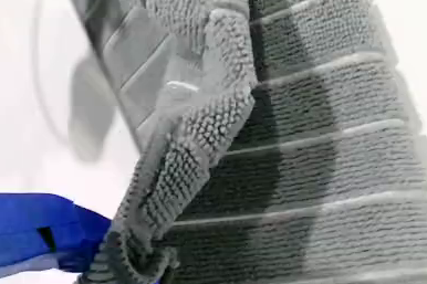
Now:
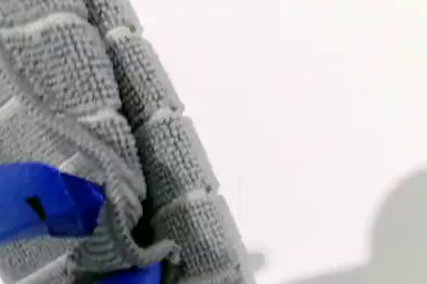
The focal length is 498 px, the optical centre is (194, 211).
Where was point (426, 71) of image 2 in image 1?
out of view
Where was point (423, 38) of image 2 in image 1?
out of view
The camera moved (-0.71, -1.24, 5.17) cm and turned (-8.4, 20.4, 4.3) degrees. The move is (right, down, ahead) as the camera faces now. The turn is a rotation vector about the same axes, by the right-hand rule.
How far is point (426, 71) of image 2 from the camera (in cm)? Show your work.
Same point in image 1: out of view, so can't triangulate
Depth by eye ≈ 12.9 cm
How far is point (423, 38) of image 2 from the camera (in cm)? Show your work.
Same point in image 1: out of view, so can't triangulate
Depth by eye ≈ 12.8 cm
